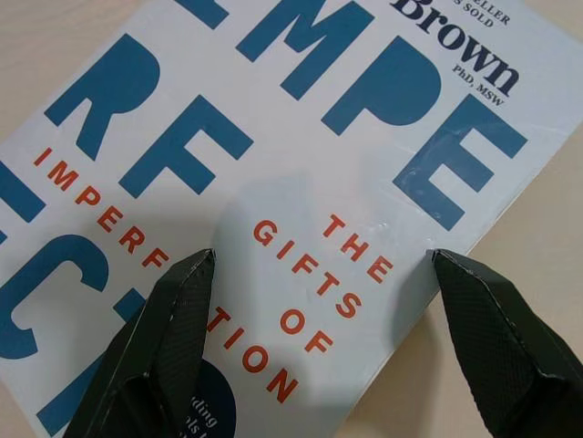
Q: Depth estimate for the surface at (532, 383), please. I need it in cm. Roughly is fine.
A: 7
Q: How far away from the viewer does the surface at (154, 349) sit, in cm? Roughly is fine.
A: 7
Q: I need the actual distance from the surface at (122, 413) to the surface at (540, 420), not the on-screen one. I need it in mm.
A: 75
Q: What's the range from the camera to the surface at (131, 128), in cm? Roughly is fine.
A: 13
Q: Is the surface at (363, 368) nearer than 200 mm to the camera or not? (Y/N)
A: Y
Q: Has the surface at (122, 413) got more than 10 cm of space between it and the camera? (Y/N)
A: N
